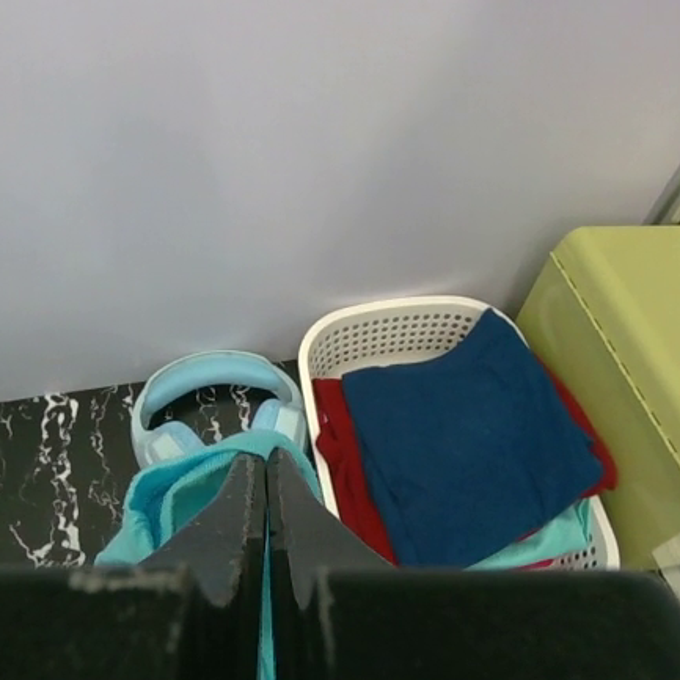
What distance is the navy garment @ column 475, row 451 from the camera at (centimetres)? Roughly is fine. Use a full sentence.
The navy garment @ column 475, row 451 lies at roughly 58 centimetres from the camera.
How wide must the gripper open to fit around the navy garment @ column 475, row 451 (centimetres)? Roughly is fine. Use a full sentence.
From the image, the width of the navy garment @ column 475, row 451 is estimated at 19 centimetres.
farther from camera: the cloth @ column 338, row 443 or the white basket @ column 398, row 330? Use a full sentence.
In this photo, of the cloth @ column 338, row 443 and the white basket @ column 398, row 330, the more distant one is the white basket.
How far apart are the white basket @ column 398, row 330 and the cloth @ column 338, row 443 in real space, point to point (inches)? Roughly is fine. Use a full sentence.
From the white basket @ column 398, row 330 to the cloth @ column 338, row 443 it is 7 inches.
